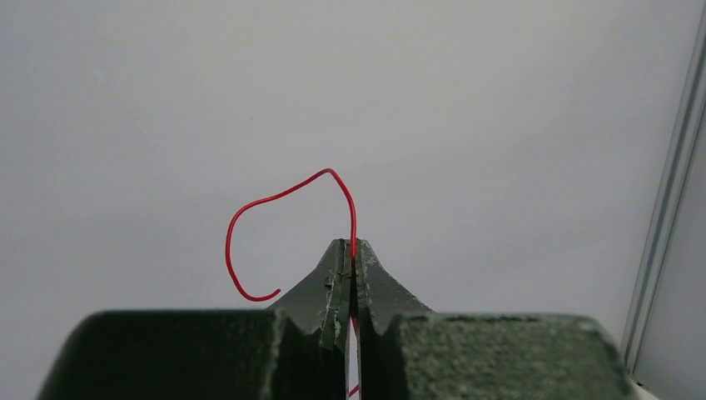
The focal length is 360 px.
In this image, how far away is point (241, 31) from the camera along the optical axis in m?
0.312

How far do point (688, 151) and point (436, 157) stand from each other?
1.715ft

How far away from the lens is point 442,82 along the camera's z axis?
1.338 ft

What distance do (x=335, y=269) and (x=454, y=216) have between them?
392 mm

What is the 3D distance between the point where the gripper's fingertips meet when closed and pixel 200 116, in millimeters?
240

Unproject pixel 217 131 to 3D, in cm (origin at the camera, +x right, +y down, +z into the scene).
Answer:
(-12.8, -6.6, 32.9)

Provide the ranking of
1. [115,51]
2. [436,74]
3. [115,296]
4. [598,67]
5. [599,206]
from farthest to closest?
[599,206] > [598,67] > [436,74] > [115,296] > [115,51]

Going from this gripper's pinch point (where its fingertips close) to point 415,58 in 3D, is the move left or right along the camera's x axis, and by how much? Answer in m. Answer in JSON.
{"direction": "right", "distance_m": 0.062}

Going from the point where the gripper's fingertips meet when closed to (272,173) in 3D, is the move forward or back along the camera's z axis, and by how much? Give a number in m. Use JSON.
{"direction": "forward", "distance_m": 0.212}

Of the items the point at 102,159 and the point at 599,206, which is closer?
the point at 102,159

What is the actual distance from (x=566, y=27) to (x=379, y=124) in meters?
0.288

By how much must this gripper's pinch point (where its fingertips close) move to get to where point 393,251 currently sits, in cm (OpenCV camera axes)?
(4.5, 4.1, 30.0)

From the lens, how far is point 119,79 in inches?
11.33

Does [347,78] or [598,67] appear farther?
[598,67]

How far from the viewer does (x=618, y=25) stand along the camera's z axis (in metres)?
0.492

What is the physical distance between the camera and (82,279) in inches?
12.55

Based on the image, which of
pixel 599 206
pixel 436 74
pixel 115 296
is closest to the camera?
pixel 115 296

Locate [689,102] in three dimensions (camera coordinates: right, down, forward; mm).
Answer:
(559, -170, 602)

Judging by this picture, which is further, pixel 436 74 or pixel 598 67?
pixel 598 67

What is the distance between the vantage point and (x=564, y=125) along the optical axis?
0.508 metres

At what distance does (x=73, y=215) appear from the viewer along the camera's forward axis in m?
0.302

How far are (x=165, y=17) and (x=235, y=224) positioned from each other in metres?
0.188

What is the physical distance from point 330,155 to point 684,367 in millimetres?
843

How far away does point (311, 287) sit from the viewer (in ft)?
0.301

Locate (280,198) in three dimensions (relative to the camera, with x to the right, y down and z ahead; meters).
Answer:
(-0.079, -0.005, 0.372)

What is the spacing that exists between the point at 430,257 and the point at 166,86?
1.167ft

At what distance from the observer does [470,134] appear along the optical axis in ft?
1.462
